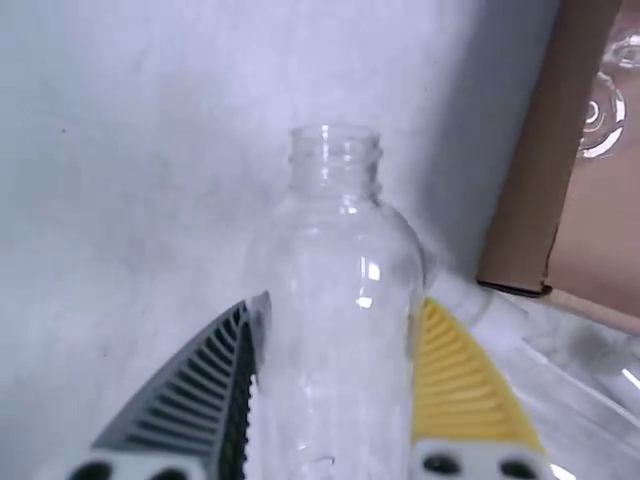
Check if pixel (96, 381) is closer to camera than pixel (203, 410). nope
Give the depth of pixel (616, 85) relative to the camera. 0.185 metres
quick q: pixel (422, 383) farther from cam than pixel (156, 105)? nope
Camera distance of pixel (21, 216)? 0.178 metres
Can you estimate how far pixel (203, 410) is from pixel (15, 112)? 0.156 metres
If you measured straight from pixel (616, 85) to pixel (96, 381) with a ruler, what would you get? 0.241 metres
